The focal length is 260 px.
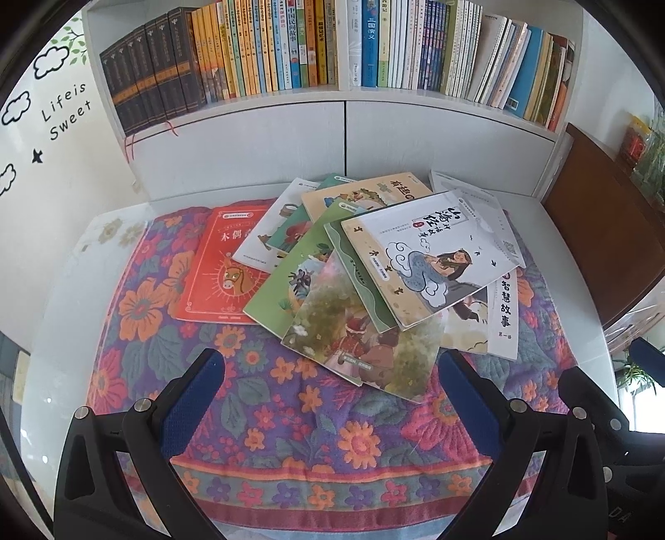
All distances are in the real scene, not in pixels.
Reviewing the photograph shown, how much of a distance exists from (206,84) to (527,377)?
0.718 m

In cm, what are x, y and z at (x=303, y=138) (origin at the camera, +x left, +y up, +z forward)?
(5.0, 25.1, 41.7)

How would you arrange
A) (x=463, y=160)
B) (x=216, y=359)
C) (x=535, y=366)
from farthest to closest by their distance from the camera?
(x=463, y=160)
(x=535, y=366)
(x=216, y=359)

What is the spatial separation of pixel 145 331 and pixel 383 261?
0.355 meters

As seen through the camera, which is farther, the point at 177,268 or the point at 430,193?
the point at 430,193

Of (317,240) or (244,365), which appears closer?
(244,365)

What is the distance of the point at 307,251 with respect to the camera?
0.341 meters

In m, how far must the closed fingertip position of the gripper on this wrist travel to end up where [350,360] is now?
0.149

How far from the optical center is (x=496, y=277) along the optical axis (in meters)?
0.300

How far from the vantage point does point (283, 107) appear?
1.203ft

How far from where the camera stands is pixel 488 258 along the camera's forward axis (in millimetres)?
314

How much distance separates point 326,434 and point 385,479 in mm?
82

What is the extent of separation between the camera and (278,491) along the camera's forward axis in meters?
0.192

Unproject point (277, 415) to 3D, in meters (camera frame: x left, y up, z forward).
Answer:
(0.057, -0.151, 0.244)

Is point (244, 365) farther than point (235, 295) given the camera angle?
No

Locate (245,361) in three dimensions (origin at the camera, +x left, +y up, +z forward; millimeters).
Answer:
(101, -101, 282)

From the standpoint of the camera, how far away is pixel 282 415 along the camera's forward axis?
245 mm

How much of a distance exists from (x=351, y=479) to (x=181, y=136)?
23.90 inches

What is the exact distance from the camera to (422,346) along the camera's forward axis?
26.8 centimetres

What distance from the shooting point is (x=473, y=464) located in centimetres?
19.5

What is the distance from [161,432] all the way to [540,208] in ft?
2.439

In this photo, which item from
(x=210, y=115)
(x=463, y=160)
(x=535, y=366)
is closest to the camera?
(x=535, y=366)

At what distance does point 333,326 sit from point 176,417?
228 millimetres

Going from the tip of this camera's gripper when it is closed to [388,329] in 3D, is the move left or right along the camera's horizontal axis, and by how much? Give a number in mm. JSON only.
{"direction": "right", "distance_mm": 65}

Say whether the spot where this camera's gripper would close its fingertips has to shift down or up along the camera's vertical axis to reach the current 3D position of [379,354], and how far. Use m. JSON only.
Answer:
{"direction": "down", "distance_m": 0.050}

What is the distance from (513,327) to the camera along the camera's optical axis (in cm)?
28.2

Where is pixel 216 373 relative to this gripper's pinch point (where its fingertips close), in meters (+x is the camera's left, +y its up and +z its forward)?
(0.050, -0.008, -0.032)
